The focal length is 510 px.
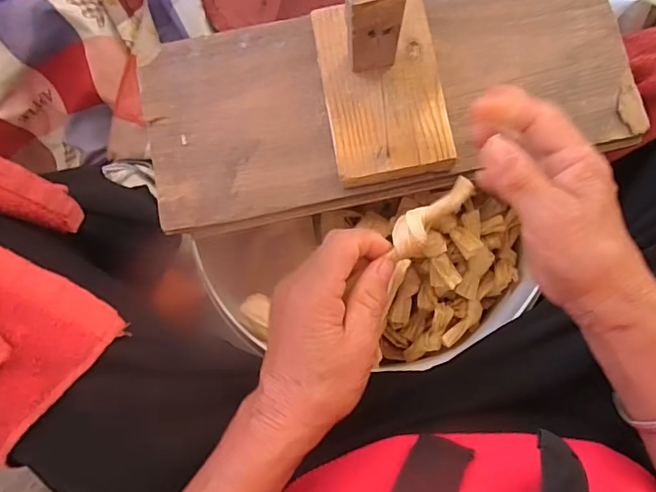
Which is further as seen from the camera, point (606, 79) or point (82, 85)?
point (82, 85)

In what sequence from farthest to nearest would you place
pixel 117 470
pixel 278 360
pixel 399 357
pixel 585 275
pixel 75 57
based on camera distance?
pixel 75 57
pixel 399 357
pixel 117 470
pixel 278 360
pixel 585 275

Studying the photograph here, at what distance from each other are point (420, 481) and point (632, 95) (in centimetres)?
33.8

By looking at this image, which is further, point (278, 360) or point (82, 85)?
point (82, 85)

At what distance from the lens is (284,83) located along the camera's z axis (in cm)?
41.8

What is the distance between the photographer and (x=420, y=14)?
40.1cm

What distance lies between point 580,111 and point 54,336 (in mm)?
404

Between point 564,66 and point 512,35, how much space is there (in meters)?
0.049

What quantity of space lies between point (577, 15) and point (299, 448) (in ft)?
1.289

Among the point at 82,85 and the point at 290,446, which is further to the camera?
the point at 82,85

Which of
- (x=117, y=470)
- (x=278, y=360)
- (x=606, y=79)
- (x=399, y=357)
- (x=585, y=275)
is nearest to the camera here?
(x=585, y=275)

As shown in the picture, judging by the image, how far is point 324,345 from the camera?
0.278m

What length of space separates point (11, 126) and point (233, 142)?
0.422 m

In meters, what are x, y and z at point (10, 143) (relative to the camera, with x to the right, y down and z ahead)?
(-0.401, -0.129, 0.689)

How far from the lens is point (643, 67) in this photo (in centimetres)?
42.5

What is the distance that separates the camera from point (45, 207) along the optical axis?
387 millimetres

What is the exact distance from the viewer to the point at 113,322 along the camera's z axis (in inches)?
12.97

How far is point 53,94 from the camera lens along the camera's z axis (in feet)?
2.224

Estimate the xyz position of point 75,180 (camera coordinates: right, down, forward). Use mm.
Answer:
(-266, -69, 568)

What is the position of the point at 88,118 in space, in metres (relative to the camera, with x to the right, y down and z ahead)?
(-0.298, -0.159, 0.672)

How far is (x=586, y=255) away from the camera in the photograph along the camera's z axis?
25.9 centimetres

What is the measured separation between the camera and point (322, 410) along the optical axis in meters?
0.281
